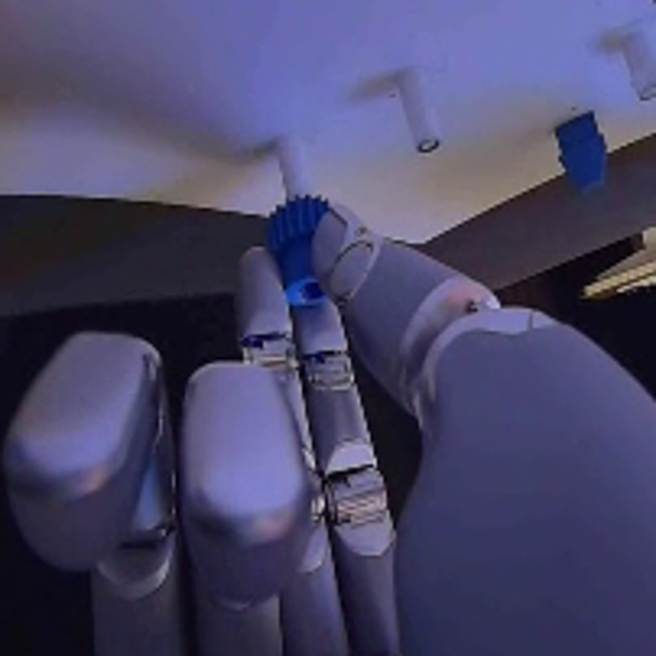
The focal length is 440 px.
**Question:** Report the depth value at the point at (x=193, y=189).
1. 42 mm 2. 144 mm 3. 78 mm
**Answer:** 2

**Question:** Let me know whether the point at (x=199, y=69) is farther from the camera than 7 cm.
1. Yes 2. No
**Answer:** 1

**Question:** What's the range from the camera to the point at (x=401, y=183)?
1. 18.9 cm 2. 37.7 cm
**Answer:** 1

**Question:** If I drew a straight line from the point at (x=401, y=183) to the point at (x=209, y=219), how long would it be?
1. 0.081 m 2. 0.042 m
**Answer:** 1

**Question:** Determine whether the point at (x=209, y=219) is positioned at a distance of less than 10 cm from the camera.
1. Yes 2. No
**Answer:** 2

